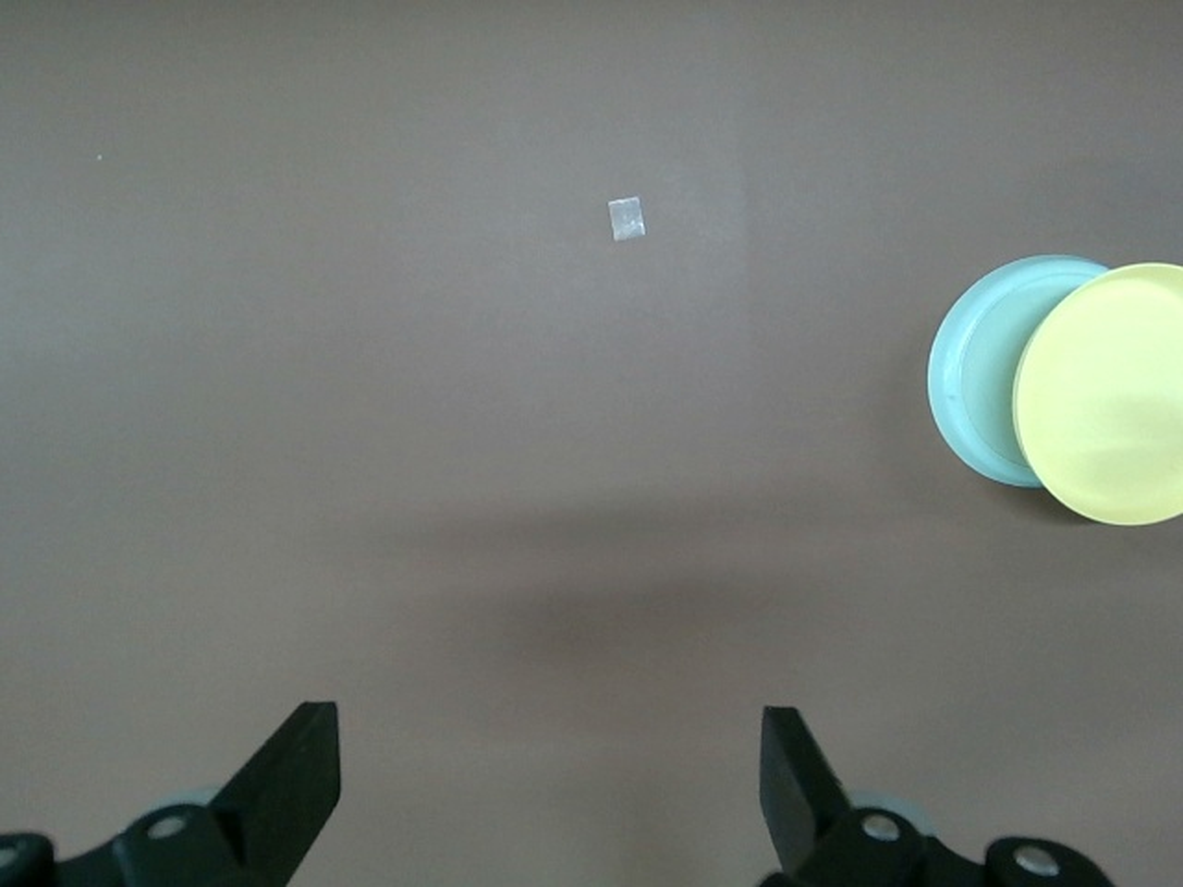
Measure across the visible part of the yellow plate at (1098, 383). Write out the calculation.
Physical size ≈ 16.1 cm
Edges: (1098, 278), (1098, 520)
Size in pixels = 520 - 278 = 242 px
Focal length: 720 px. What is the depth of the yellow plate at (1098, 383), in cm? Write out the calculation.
Depth = focal length · physical size / size in pixels = 720 · 16.1 / 242 = 47.9 cm
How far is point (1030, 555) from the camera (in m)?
0.578
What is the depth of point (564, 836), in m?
0.627
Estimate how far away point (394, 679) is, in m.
0.614
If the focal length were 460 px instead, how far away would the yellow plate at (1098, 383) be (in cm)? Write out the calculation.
Depth = focal length · physical size / size in pixels = 460 · 16.1 / 242 = 30.6 cm
